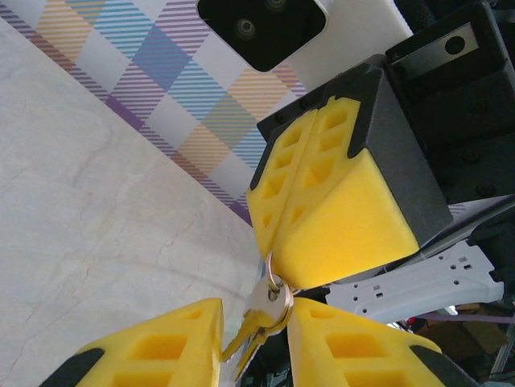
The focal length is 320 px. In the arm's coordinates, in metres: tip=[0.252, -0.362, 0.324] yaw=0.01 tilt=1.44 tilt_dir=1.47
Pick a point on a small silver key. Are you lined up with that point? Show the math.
Small silver key: pixel (267, 314)
Spot straight below the gripper: (255, 314)
Gap right in the picture ≈ -0.003 m
Gap up in the picture ≈ -0.006 m
Picture right, in the arm's axes = (cos(yaw), sin(yaw)) = (cos(0.01), sin(0.01)) = (1.000, 0.010)
Picture up, in the arm's axes = (-sin(yaw), cos(yaw)) = (-0.010, 1.000)
Move = gap right * picture right + gap up * picture up = -0.003 * (1.000, 0.010) + (-0.006) * (-0.010, 1.000) = (-0.003, -0.006) m
Target = tip + move = (0.252, -0.362) + (-0.003, -0.006) = (0.249, -0.368) m
Length of the move = sqrt((-0.003)^2 + (-0.006)^2) = 0.007 m
Lined up (within 0.02 m)? 0.007 < 0.02, so yes
